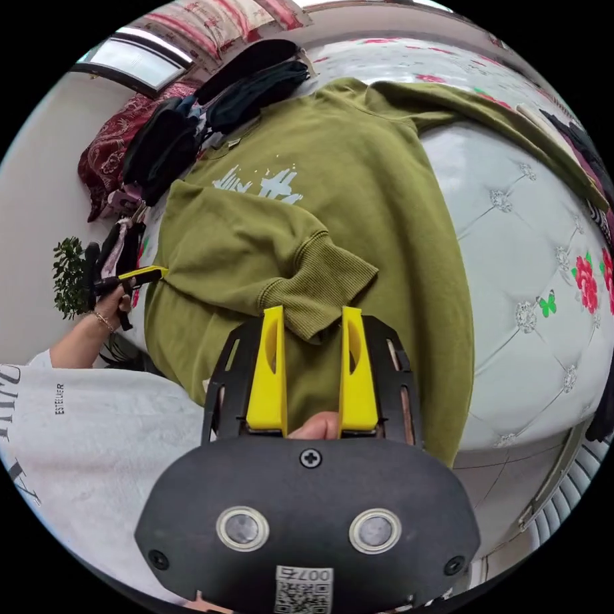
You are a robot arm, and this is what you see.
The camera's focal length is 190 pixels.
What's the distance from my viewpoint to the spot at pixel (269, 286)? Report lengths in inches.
7.6 in
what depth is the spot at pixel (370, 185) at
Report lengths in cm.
18.8 cm
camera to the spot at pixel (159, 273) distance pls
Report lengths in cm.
34.7 cm
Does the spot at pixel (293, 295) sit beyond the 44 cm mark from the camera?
no
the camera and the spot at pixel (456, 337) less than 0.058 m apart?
no
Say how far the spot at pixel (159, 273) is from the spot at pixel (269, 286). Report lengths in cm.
34.3 cm
